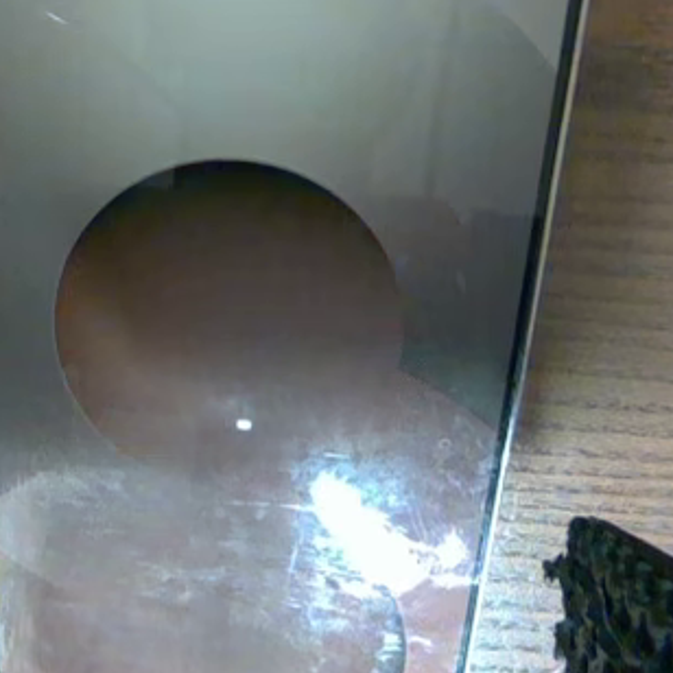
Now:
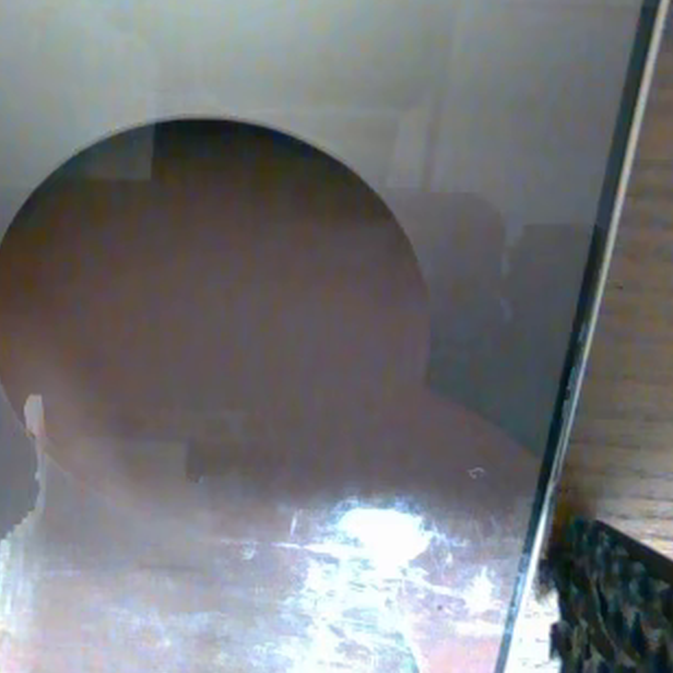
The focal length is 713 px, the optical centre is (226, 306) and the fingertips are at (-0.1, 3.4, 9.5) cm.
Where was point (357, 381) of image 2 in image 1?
[345, 367]
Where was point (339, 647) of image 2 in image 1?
[335, 598]
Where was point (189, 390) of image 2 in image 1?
[210, 374]
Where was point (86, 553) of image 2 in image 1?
[123, 514]
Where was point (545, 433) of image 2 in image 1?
[498, 411]
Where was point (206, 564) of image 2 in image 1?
[223, 523]
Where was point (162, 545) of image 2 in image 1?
[187, 506]
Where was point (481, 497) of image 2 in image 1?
[449, 464]
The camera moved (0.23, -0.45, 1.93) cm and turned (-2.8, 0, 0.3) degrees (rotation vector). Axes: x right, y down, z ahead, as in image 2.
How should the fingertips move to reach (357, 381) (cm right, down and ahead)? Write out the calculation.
In image 1: (345, 367)
Lens distortion: small
With the camera's turn undone = (345, 367) rotated by (2.8, 0, -0.3) degrees = (345, 331)
Shift in y = 331 - 381 = -50 px
Pixels from centre = 331 - 306 = 25 px
Depth = (focal length * move down - pixels from centre * move ahead) / shift = (713 * (-0.45) - 25 * 1.93) / (-50) = (-320.85 - 48.25) / (-50) = -369.1 / (-50) = 7.4 cm
Right of the camera = (x - centre x) * depth / focal length = (357 - 226) * 7.4 / 713 = 1.4 cm
Down from the camera = (y - centre y) * depth / focal length = (381 - 306) * 7.4 / 713 = 0.8 cm
Offset = (right, down, depth) - fingertips = (1.4, 0.8, 7.4) - (-0.1, 3.4, 9.5) = (1.5, -2.6, -2.1) cm
Between the fingers? no
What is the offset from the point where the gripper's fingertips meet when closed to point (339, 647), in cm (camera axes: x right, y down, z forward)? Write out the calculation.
In image 1: (335, 598)
Lens distortion: small
With the camera's turn undone = (335, 598) rotated by (2.8, 0, -0.3) degrees = (334, 558)
Shift in y = 558 - 647 = -89 px
Pixels from centre = 558 - 306 = 252 px
Depth = (focal length * move down - pixels from centre * move ahead) / shift = (713 * (-0.45) - 252 * 1.93) / (-89) = (-320.85 - 486.36) / (-89) = -807.21 / (-89) = 9.1 cm
Right of the camera = (x - centre x) * depth / focal length = (339 - 226) * 9.1 / 713 = 1.4 cm
Down from the camera = (y - centre y) * depth / focal length = (647 - 306) * 9.1 / 713 = 4.4 cm
Offset = (right, down, depth) - fingertips = (1.4, 4.4, 9.1) - (-0.1, 3.4, 9.5) = (1.5, 1.0, -0.4) cm
Between the fingers? yes
